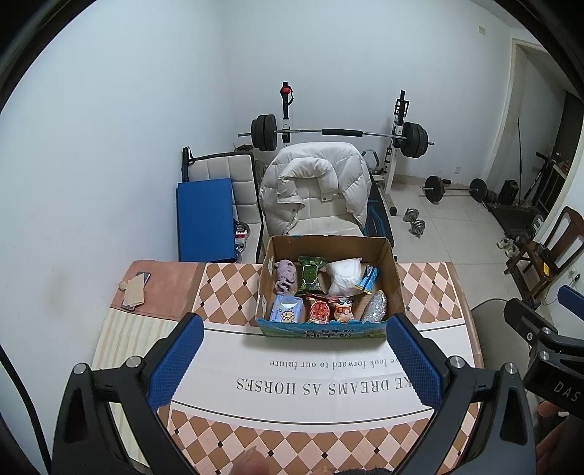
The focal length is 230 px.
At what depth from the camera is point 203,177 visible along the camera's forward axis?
1.106 metres

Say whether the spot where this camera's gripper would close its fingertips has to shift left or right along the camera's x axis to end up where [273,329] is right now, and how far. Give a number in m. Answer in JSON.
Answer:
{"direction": "left", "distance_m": 0.046}

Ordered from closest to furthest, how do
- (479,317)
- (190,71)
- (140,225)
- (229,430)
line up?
(229,430) → (479,317) → (140,225) → (190,71)

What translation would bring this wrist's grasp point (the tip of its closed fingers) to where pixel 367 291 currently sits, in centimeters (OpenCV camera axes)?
(17.6, 6.7, 37.9)

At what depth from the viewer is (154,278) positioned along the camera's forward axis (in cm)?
67.5

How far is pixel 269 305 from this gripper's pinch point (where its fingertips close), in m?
0.473

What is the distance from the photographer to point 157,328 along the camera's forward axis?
0.553 m

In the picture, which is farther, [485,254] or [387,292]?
[485,254]

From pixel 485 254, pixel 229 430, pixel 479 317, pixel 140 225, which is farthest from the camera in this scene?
pixel 485 254

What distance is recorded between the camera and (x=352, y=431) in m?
0.369

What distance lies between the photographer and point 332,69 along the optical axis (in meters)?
1.481

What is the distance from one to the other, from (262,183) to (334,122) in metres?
1.245

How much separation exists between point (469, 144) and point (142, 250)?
3076 mm

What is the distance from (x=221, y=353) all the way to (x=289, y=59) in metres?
2.108

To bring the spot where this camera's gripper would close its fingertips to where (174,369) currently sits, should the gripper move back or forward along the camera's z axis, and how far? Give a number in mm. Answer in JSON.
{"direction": "back", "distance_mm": 52}

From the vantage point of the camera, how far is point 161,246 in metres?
0.928

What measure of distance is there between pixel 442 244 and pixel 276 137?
1.693 m

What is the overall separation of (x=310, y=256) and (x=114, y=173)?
2.485 ft

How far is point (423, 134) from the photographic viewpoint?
4.751ft

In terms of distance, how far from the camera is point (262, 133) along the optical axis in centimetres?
157.6

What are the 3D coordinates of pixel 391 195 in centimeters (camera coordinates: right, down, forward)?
(101.0, -54.4, 211.9)

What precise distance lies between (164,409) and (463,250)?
224.5cm

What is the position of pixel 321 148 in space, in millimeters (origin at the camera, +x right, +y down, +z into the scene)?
(141, -502, 1051)

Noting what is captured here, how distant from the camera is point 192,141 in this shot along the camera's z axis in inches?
44.04

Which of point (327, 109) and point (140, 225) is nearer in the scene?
point (140, 225)

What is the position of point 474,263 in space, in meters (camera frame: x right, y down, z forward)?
(1.583, 0.135, 1.489)

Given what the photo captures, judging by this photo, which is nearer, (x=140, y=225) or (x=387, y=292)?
(x=387, y=292)
